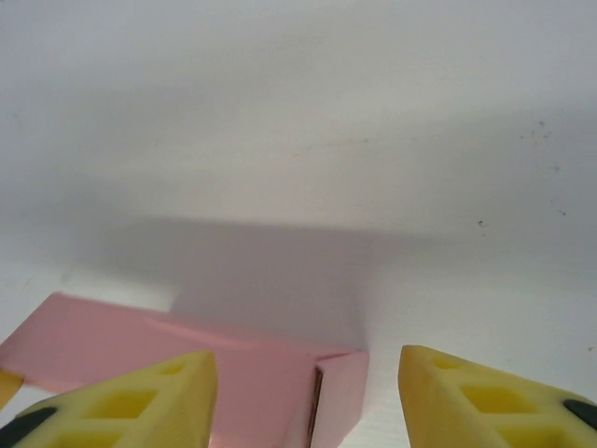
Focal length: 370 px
Determine the additional camera distance of the spot at pixel column 129, row 227 over the spot at pixel column 329, row 313. No need to be exact. Use a full sentence.

With the spot at pixel column 329, row 313 set to zero depth, the spot at pixel column 129, row 227 sits at 75 mm.

Determine the additional camera distance of the spot at pixel column 215, row 88 over the spot at pixel column 393, row 230. No need to be exact. Use a full sentence.

With the spot at pixel column 393, row 230 set to zero depth, the spot at pixel column 215, row 88 sits at 84 mm.

Determine the additional camera distance of the spot at pixel column 380, row 388 over the spot at pixel column 549, row 399. No need to be exact. Use a full sentence.

With the spot at pixel column 549, row 399 set to zero depth, the spot at pixel column 380, row 388 sits at 150 mm.

Distance between the spot at pixel column 380, row 388 and the spot at pixel column 549, row 399 please
No need to be exact. Use a full sentence.

A string stretched from the spot at pixel column 380, row 388 to the spot at pixel column 549, row 399 would measure 163 mm.

